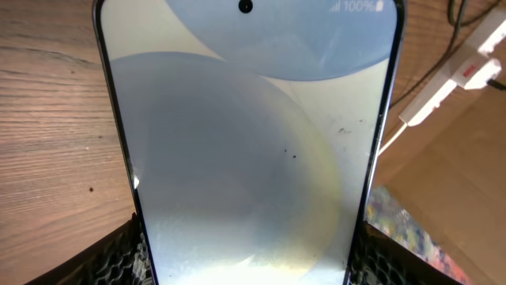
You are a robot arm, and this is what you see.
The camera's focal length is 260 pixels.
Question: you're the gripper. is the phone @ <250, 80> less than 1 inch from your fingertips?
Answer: no

